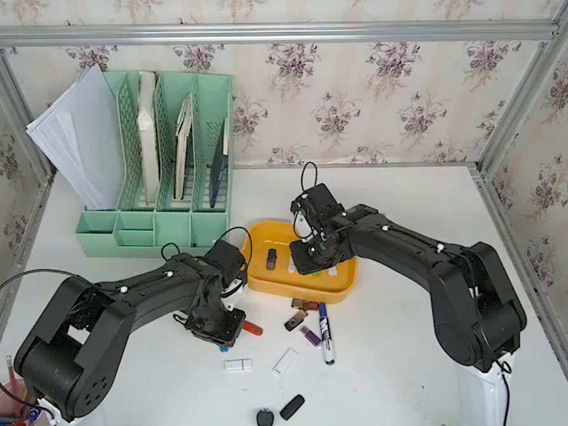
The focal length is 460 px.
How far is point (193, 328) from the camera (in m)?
0.842
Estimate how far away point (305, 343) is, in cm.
91.9
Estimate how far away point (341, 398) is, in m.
0.854
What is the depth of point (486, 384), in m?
0.574
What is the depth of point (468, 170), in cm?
124.4
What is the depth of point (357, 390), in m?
0.863
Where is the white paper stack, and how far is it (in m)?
(79, 131), 0.965 m
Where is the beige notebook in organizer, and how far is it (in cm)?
(184, 120), 102.7 cm
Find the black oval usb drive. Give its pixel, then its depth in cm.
(292, 406), 83.5 cm
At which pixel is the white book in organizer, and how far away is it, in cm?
(150, 170), 104.4 cm
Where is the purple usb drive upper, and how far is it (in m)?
(308, 334), 0.927 m
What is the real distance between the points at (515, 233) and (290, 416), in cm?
74.6
